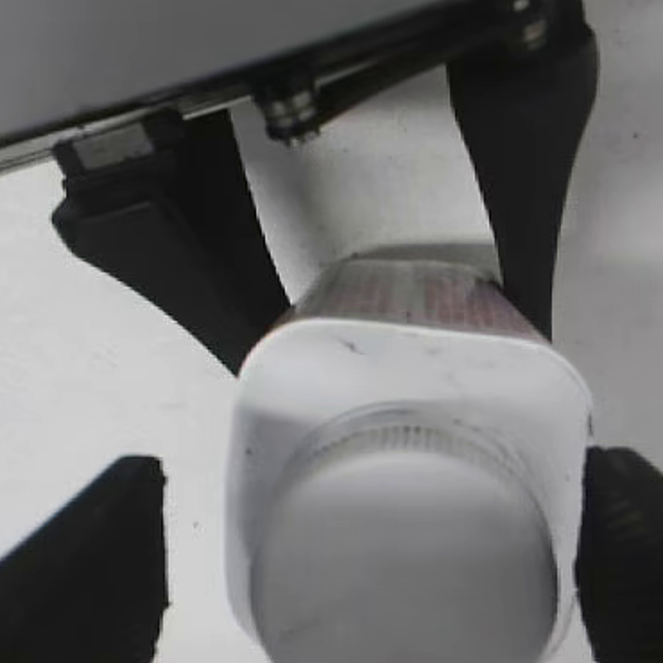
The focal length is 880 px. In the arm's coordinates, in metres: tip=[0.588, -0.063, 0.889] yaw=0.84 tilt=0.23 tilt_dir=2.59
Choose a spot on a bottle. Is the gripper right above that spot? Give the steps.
Bottle: at (411, 430)
Going straight down, the gripper lands at: (373, 519)
Error right in the picture ≈ 0.005 m
Error up in the picture ≈ 0.014 m
Picture right, in the arm's axes = (cos(yaw), sin(yaw)) = (cos(0.84), sin(0.84)) = (0.667, 0.745)
Picture up, in the arm's axes = (-sin(yaw), cos(yaw)) = (-0.745, 0.667)
Move = error right * picture right + error up * picture up = 0.005 * (0.667, 0.745) + 0.014 * (-0.745, 0.667) = (-0.007, 0.013) m
New position = tip + move = (0.588, -0.063) + (-0.007, 0.013) = (0.581, -0.050) m
Length of the move = sqrt((-0.007)^2 + 0.013^2) = 0.015 m
Lined up (within 0.02 m)? 0.015 < 0.02, so yes
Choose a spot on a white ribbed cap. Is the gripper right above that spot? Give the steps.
White ribbed cap: at (404, 572)
Going straight down, the gripper lands at: (373, 519)
Error right in the picture ≈ 0.005 m
Error up in the picture ≈ -0.002 m
Picture right, in the arm's axes = (cos(yaw), sin(yaw)) = (cos(0.84), sin(0.84)) = (0.667, 0.745)
Picture up, in the arm's axes = (-sin(yaw), cos(yaw)) = (-0.745, 0.667)
Move = error right * picture right + error up * picture up = 0.005 * (0.667, 0.745) + (-0.002) * (-0.745, 0.667) = (0.005, 0.002) m
New position = tip + move = (0.588, -0.063) + (0.005, 0.002) = (0.593, -0.061) m
Length of the move = sqrt(0.005^2 + 0.002^2) = 0.005 m
Lined up (within 0.02 m)? 0.005 < 0.02, so yes
